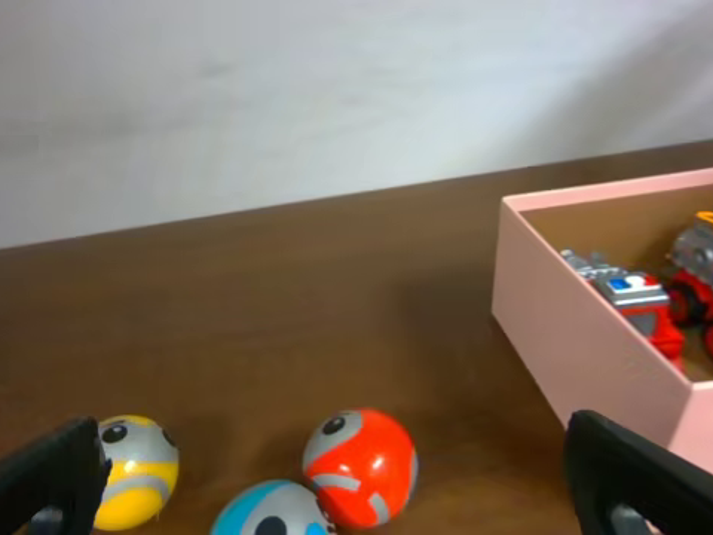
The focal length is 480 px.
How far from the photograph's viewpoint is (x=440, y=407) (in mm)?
319

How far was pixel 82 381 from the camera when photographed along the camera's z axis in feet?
1.20

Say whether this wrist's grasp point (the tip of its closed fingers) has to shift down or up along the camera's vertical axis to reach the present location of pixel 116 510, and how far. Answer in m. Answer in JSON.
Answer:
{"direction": "down", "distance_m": 0.086}

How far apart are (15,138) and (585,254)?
1.952ft

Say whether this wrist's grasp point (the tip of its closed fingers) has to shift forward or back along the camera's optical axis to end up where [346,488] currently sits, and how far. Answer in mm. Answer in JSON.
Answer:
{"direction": "forward", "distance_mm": 128}

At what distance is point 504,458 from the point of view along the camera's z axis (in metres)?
0.28

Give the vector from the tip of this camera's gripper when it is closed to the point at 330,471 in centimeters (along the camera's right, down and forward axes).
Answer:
(-0.8, 6.3, 13.3)

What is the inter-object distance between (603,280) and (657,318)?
0.04 metres

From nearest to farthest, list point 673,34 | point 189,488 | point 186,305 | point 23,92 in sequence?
point 189,488 → point 186,305 → point 23,92 → point 673,34

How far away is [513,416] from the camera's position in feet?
1.01

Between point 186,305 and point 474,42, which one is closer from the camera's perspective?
point 186,305

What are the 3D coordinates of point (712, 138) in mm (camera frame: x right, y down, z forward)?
(502, -182, 694)

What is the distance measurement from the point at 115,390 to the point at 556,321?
313 millimetres

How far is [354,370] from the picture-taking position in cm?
35.3

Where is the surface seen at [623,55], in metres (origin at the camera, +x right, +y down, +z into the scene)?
(0.333, -0.264, 0.610)

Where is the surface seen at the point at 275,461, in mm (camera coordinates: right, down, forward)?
(-50, 118, 292)

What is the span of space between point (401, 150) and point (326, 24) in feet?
0.57

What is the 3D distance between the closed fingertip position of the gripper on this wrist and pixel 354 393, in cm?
24.5

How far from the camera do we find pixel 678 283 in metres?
0.36

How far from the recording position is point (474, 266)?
18.14 inches

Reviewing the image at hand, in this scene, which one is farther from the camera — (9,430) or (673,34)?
(673,34)

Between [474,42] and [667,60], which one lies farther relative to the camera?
[667,60]

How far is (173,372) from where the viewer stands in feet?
1.20

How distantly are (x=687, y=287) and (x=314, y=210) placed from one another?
15.35 inches

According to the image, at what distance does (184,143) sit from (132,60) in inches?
3.99

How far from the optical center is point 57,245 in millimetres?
577

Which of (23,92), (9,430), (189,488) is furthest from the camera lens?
(23,92)
